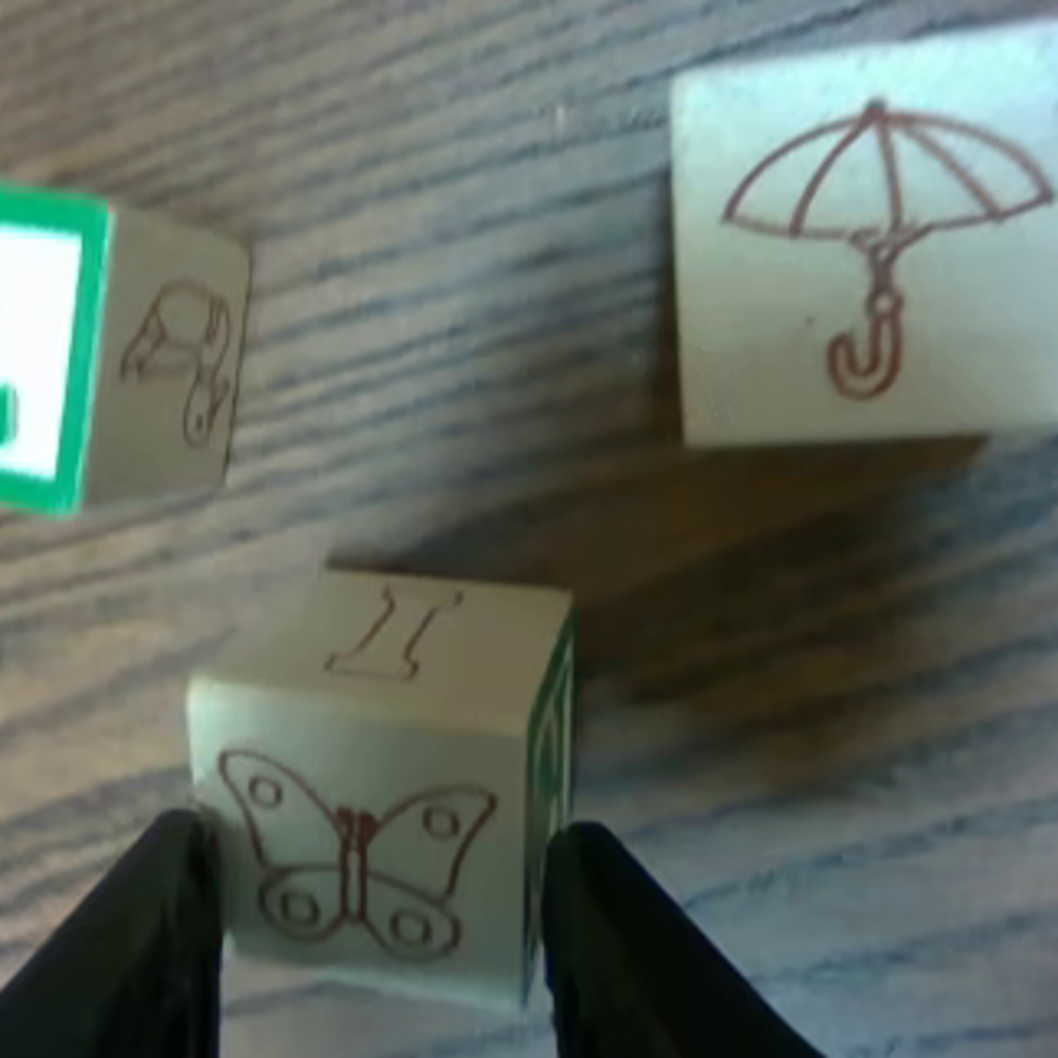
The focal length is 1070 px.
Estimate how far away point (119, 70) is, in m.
0.129
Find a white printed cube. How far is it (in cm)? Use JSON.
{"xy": [886, 165], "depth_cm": 7.9}
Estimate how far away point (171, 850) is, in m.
0.084
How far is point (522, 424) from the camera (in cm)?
11.9
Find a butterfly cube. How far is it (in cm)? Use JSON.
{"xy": [381, 712], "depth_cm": 9.2}
